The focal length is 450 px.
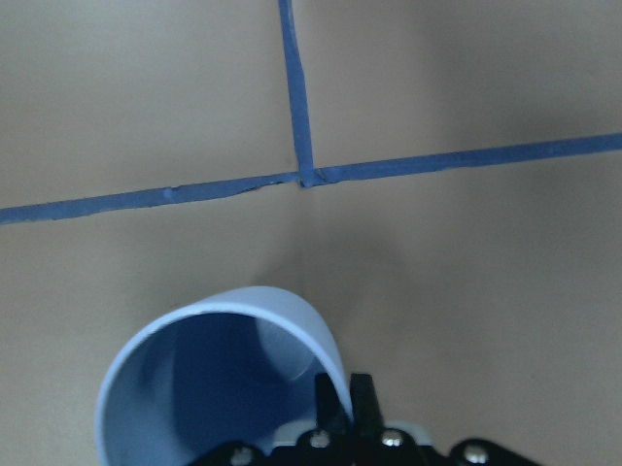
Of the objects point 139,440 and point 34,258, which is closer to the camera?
point 139,440

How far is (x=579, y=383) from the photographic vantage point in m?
0.248

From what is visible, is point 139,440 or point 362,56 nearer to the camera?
point 139,440

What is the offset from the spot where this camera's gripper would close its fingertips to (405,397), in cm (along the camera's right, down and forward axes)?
(3.8, 3.2, 8.5)

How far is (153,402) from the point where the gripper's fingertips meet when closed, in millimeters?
79

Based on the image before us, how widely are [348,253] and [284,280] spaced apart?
0.039 m

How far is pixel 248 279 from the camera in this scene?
0.250m

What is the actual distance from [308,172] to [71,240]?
0.451 feet

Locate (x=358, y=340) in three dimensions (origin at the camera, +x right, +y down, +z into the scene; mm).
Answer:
(24, 60, 248)

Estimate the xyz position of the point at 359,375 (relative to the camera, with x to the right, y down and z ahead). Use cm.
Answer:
(1.5, 4.9, 15.4)

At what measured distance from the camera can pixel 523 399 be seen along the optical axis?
0.809ft

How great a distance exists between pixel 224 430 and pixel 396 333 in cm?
10.3

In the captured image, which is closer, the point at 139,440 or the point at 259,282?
the point at 139,440

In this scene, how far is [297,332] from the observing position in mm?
152

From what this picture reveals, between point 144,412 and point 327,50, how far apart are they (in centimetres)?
20.9

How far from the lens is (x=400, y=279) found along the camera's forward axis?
0.251 meters

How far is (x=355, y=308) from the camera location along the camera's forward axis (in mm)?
249

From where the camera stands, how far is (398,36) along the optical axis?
0.861 ft

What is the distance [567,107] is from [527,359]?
14.7 cm

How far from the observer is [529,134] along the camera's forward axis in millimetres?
259

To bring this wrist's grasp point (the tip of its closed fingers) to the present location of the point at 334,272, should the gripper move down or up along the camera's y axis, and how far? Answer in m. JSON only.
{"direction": "up", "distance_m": 0.036}

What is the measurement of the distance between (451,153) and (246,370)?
0.544ft

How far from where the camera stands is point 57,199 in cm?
25.2

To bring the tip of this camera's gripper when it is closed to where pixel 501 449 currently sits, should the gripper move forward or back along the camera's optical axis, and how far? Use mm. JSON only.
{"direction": "back", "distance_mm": 53}

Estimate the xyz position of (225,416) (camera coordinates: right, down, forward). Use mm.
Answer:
(-41, 84, 205)
